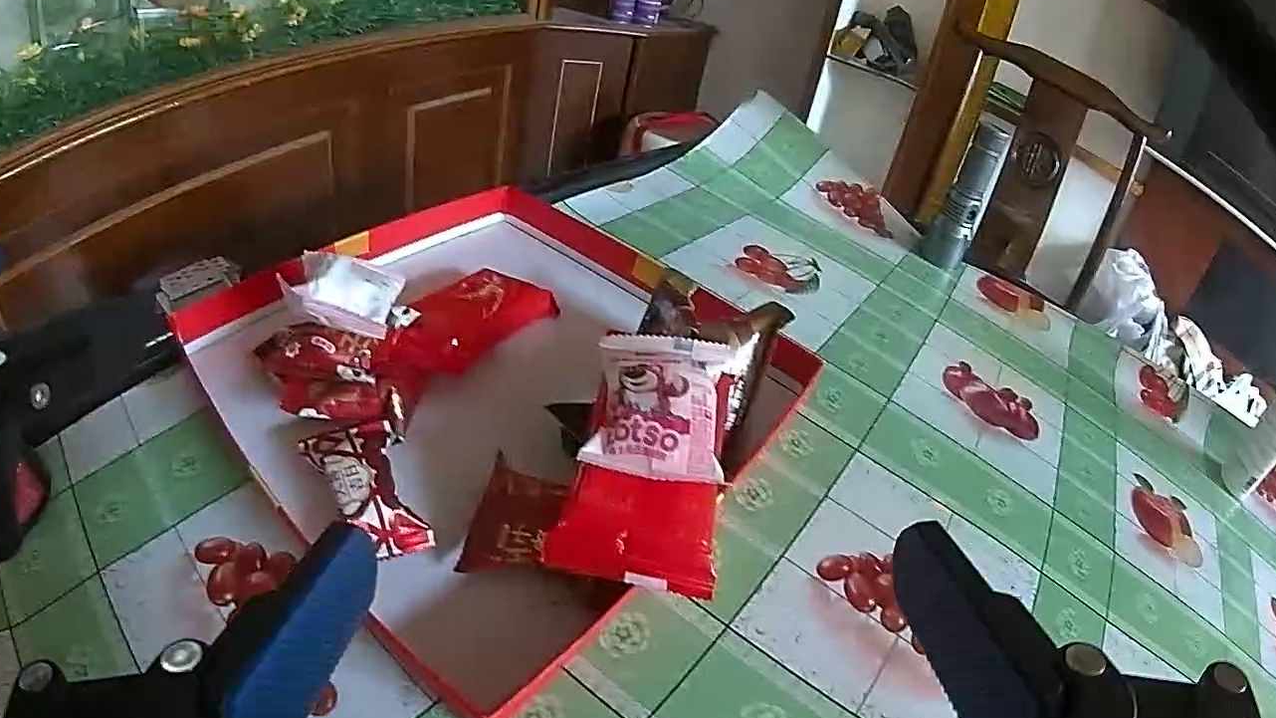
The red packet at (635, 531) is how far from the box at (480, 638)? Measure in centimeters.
My estimate is 7.2 cm.
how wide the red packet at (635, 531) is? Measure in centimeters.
4.0 cm, roughly.
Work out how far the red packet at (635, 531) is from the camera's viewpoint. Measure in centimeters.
Around 21.2 cm.
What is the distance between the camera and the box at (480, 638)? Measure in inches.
8.1 in.
